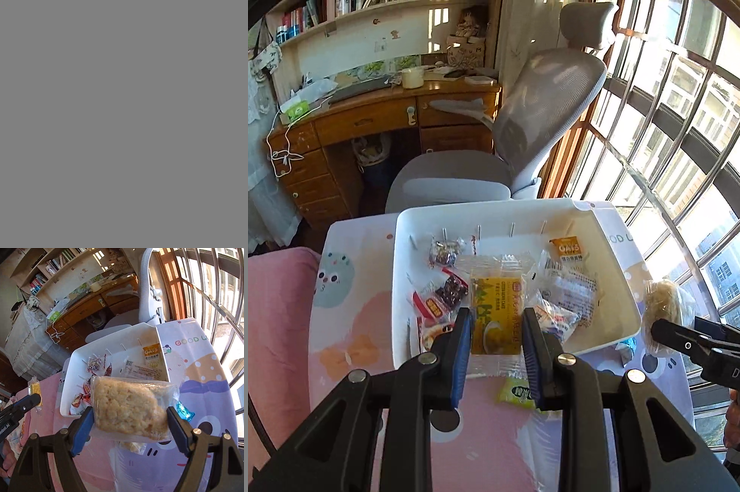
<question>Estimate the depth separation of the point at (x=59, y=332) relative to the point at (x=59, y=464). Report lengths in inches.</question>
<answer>Around 43.6in.</answer>
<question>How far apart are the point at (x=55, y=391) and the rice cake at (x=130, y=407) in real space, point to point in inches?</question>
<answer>Around 32.0in.</answer>
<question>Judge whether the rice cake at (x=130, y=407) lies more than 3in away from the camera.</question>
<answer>Yes.</answer>
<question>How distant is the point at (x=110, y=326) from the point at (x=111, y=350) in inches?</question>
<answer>Around 22.4in.</answer>
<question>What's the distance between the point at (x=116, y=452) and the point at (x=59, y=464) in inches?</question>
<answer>Around 10.7in.</answer>
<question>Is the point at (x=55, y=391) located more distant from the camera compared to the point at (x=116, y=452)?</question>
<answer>Yes.</answer>
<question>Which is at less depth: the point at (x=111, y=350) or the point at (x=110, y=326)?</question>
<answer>The point at (x=111, y=350).</answer>
